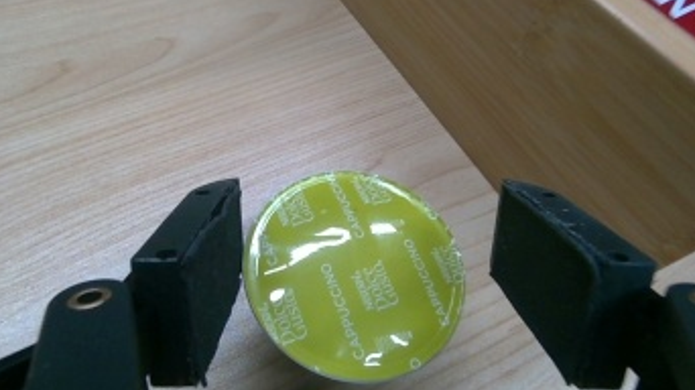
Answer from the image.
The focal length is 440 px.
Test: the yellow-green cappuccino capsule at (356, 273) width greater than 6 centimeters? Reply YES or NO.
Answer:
NO
